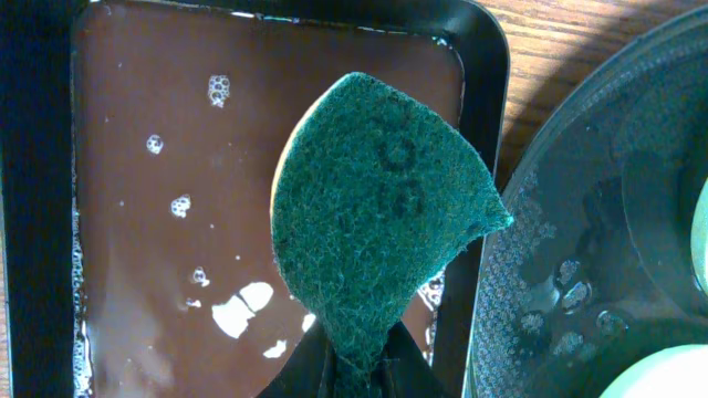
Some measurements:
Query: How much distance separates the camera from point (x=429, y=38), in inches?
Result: It's roughly 6.7 inches from the lens.
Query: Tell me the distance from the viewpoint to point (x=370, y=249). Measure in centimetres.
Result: Somewhere near 7.4 centimetres.
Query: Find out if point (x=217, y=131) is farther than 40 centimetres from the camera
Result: No.
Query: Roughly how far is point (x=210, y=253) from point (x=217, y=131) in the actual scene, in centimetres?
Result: They're about 5.9 centimetres apart.
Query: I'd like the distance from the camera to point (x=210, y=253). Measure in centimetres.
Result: The depth is 17.3 centimetres.
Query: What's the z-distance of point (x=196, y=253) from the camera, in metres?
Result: About 0.172 metres.
